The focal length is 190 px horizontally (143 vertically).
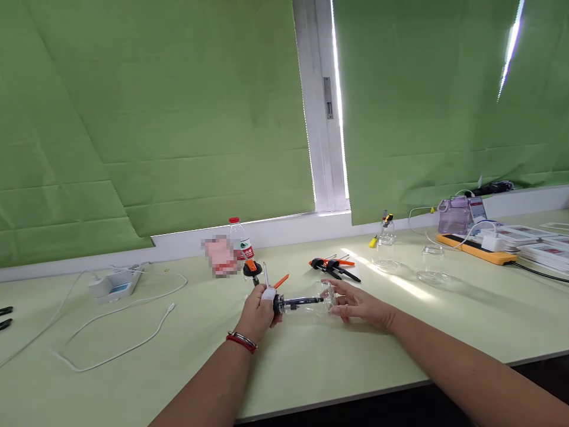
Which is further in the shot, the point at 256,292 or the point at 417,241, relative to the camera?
the point at 417,241

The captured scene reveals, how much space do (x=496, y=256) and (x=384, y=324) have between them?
0.48 m

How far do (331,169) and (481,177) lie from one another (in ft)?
2.53

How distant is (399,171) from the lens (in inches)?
29.59

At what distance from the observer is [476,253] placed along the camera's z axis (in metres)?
0.53

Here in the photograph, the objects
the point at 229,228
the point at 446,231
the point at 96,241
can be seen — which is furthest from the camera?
the point at 96,241

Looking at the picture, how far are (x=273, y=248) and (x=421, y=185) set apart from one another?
0.77 meters

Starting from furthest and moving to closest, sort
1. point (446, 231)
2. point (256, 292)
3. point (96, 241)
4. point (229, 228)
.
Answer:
1. point (96, 241)
2. point (446, 231)
3. point (229, 228)
4. point (256, 292)

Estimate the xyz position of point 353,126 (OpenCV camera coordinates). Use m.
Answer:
(0.254, -0.422, 0.676)

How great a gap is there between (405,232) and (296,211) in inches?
19.66

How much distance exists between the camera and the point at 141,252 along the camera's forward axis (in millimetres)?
823

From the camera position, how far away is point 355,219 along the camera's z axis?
0.80m

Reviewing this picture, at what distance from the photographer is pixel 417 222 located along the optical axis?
0.82 m

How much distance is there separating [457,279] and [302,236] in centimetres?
52.4

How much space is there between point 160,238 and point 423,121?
3.932ft

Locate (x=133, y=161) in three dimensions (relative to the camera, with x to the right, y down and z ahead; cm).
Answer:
(-49.9, -23.1, 67.7)

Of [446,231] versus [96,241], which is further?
[96,241]

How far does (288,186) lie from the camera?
0.77 metres

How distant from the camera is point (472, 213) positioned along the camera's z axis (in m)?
0.79

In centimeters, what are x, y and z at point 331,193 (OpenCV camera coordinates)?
(21.4, -11.8, 84.6)

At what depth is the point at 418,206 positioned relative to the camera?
0.82m

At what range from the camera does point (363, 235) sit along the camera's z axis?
857mm
